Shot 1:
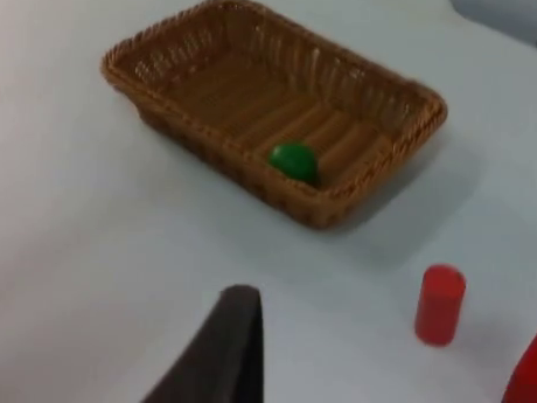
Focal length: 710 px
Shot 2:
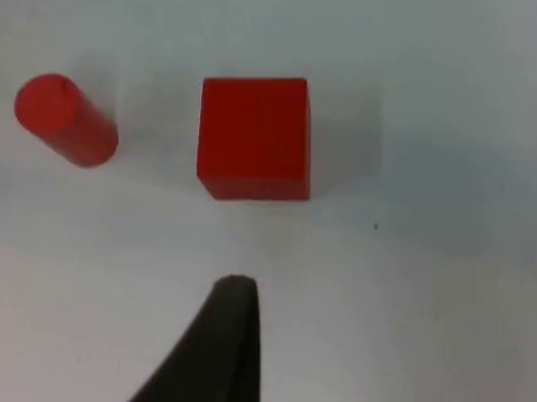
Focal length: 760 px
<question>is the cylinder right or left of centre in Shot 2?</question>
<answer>left</answer>
